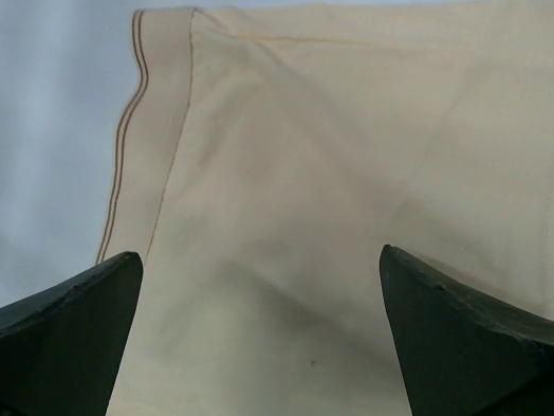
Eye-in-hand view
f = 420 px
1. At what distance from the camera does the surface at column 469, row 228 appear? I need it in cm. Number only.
16.3
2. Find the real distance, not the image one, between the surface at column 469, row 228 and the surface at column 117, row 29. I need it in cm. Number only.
21.0
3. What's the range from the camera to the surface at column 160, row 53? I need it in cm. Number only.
22.1
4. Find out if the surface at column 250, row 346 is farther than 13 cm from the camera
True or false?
true
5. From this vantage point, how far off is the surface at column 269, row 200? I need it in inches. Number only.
7.7
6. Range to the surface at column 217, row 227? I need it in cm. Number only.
20.6
